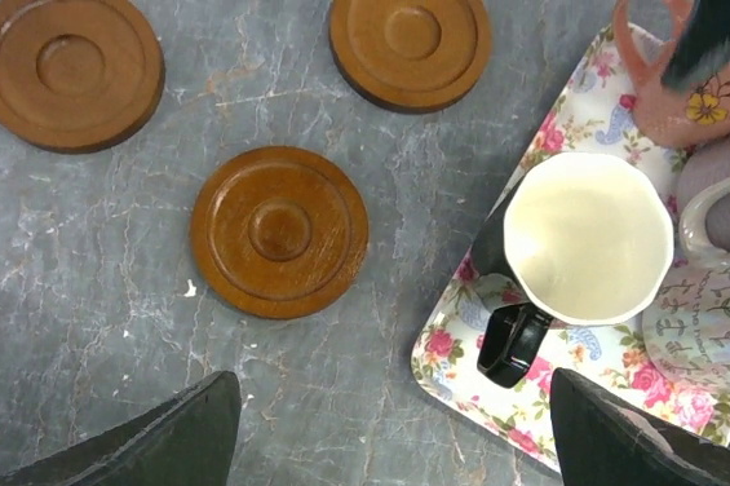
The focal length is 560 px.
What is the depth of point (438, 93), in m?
0.371
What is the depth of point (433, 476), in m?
0.354
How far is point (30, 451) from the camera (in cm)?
32.5
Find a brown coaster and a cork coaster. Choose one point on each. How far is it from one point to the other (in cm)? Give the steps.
Brown coaster: at (69, 71), depth ≈ 34.4 cm
Cork coaster: at (278, 212), depth ≈ 35.2 cm
Gap in the image plane ≈ 15.6 cm
Depth gap = 35.2 − 34.4 = 0.8 cm
Total distance = √(gap in the image plane² + depth gap²) = √(15.6² + 0.8²) = 15.6 cm
